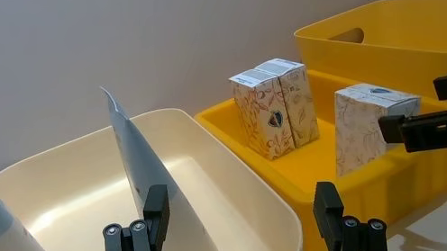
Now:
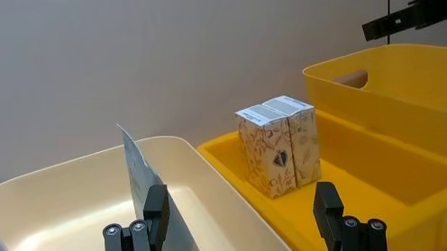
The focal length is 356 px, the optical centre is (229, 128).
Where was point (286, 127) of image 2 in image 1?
[277, 87]
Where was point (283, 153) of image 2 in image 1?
[278, 113]
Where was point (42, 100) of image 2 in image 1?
[41, 82]
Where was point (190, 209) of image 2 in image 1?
[193, 176]
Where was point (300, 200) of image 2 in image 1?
[298, 157]
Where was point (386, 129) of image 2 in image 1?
[377, 79]
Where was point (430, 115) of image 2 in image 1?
[417, 58]
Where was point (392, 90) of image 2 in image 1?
[390, 46]
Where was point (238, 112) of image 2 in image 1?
[231, 78]
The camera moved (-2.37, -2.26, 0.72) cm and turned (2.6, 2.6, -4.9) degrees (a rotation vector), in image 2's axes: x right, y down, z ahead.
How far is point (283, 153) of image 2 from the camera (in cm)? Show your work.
Match in image 1: (278, 113)
Lens distortion: small
Without the rotation = (278, 113) rotated by (-2.6, -2.6, 4.9) degrees = (262, 133)
Disparity in x = 262 - 283 = -21 px
Pixels from centre = 262 - 229 = 33 px
Depth = (focal length × move right - pixels from centre × move ahead) / disparity = (356 × (-2.37) - 33 × 0.72) / (-21) = (-843.72 - 23.76) / (-21) = -867.48 / (-21) = 41.3 cm
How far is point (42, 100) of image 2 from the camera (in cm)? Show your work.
Match in image 1: (41, 82)
Lens distortion: small
Without the rotation = (41, 82) rotated by (-2.6, -2.6, 4.9) degrees = (25, 81)
Disparity in y = 81 - 100 = -19 px
Pixels from centre = 81 - 128 = -47 px
Depth = (focal length × move down - pixels from centre × move ahead) / disparity = (356 × (-2.26) - (-47) × 0.72) / (-19) = (-804.56 - (-33.84)) / (-19) = -770.72 / (-19) = 40.6 cm
